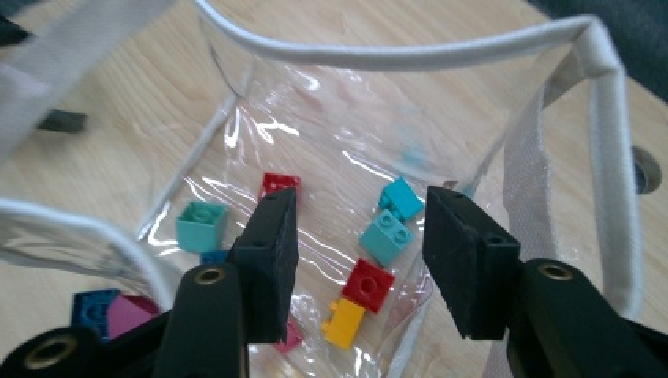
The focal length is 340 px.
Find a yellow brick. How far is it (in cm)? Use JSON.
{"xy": [339, 328], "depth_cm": 24.2}
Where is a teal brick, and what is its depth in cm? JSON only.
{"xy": [386, 238], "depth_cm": 26.6}
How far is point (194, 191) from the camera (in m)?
0.31
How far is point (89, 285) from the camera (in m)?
0.28
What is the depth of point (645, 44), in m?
1.14
